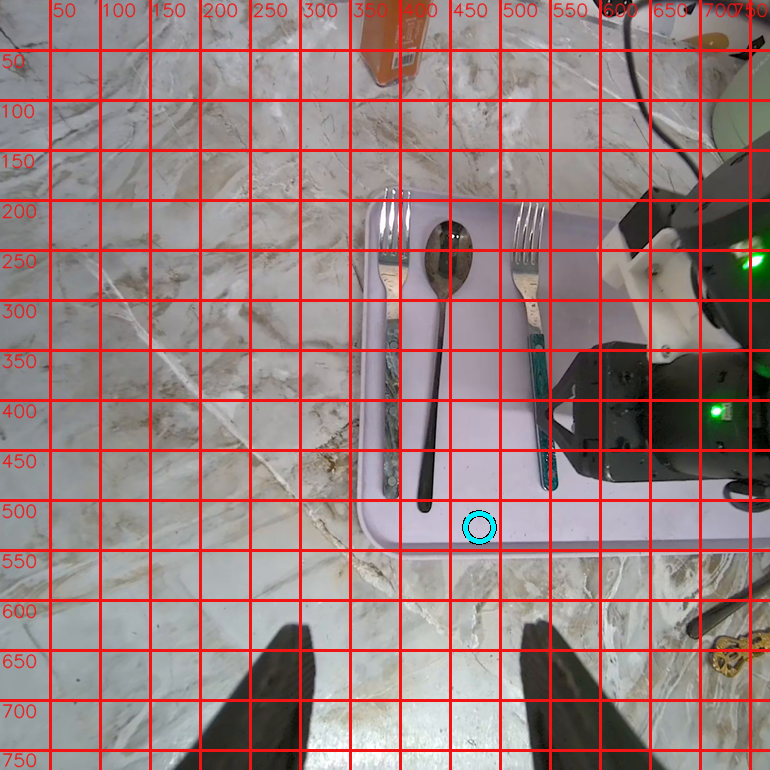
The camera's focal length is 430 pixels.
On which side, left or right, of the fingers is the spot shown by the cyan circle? Right for the spot shown by the cyan circle.
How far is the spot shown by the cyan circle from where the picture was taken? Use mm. Around 301 millimeters.
